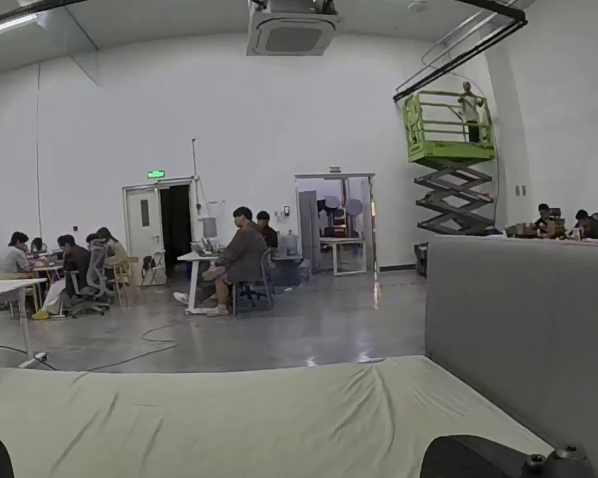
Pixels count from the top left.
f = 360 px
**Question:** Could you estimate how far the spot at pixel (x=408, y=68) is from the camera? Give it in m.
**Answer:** 7.708 m

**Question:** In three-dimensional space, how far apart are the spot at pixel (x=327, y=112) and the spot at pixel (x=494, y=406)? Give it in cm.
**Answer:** 714.6 cm

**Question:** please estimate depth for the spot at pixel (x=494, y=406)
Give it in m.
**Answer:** 0.980 m

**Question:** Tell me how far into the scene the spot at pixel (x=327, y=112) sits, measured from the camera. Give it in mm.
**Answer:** 7404 mm

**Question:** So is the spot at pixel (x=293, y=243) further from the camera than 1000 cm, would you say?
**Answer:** no

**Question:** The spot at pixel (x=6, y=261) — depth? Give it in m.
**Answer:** 3.733 m

